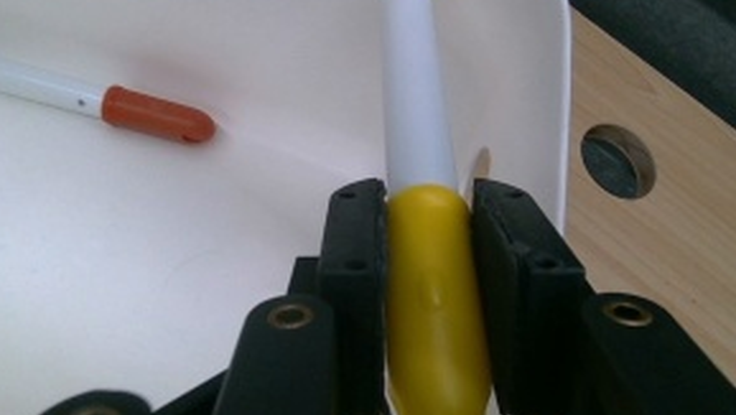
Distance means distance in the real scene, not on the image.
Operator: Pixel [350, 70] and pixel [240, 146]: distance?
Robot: Just about 71 mm.
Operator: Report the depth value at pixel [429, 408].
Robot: Approximately 82 mm.
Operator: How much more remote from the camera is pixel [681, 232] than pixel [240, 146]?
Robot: Roughly 51 mm farther from the camera.
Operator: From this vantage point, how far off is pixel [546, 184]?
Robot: 124 mm or so.
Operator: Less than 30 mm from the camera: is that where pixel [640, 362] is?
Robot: No
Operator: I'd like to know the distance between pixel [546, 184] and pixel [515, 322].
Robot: About 57 mm.
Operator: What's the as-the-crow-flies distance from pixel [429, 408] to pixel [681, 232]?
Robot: Looks like 285 mm.
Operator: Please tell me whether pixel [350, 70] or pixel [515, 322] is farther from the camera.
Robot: Pixel [350, 70] lies farther out.
